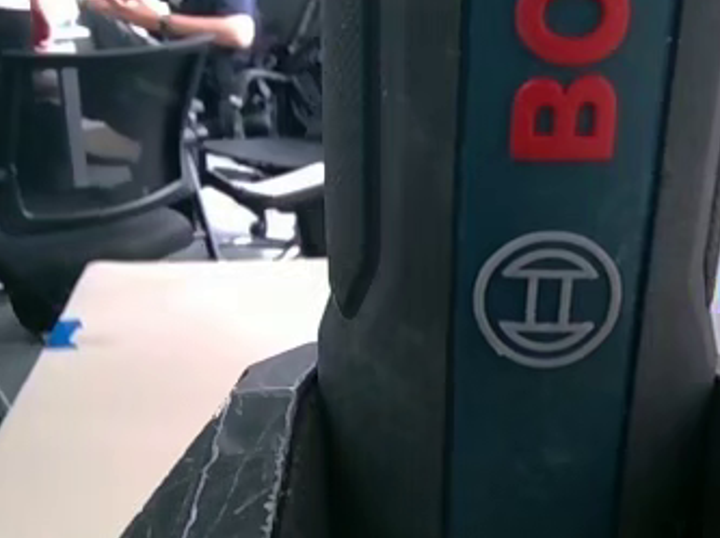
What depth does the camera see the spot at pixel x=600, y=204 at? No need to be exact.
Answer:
6 cm
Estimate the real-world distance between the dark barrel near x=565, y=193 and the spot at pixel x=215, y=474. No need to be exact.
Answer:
4 cm
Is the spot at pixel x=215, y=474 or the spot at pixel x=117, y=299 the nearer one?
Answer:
the spot at pixel x=215, y=474
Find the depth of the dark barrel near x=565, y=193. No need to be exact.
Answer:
6 cm
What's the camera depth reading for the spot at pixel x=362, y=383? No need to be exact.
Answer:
7 cm
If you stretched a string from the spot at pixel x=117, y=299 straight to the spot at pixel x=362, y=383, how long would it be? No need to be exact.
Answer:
64 cm
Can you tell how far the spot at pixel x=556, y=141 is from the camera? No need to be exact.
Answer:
6 cm
